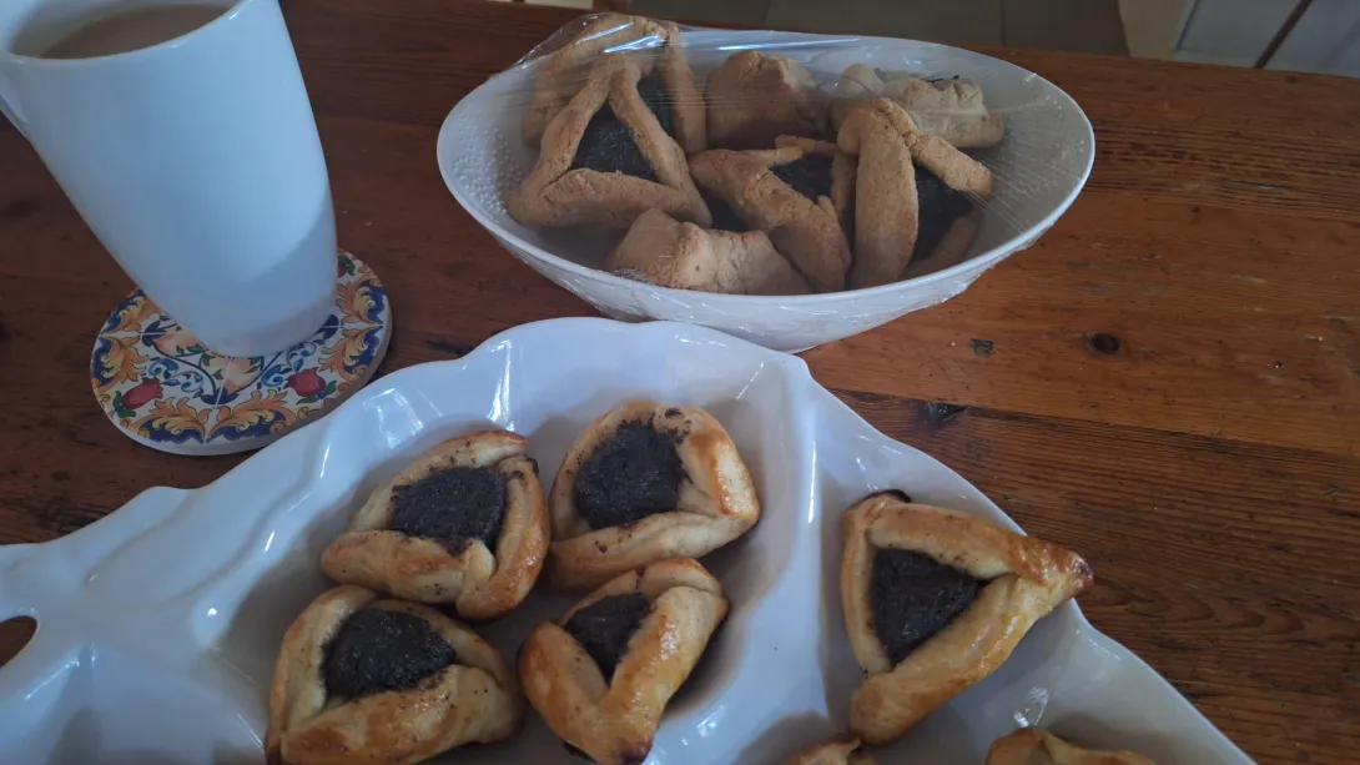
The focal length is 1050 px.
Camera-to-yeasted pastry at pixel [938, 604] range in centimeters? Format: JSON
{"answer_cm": 27.3}

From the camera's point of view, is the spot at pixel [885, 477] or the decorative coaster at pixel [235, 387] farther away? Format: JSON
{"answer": "decorative coaster at pixel [235, 387]"}

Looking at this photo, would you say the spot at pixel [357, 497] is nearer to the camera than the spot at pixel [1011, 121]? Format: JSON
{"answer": true}

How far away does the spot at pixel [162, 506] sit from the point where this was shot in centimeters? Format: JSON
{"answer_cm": 27.1}

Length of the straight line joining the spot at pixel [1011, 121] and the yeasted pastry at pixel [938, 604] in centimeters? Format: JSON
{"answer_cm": 20.6}

